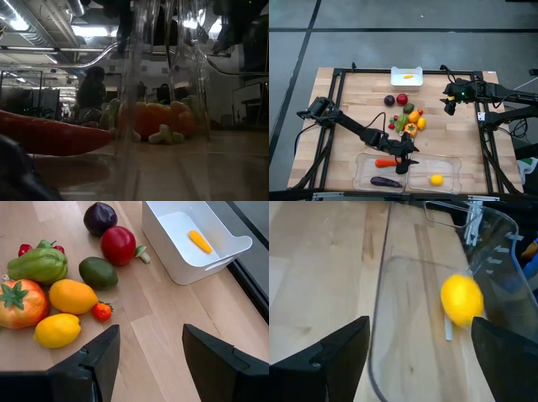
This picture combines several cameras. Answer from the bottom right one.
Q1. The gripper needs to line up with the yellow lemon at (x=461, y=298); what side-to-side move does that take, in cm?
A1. 6.2 cm right

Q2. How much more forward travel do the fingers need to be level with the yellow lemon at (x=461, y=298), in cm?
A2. 14.0 cm

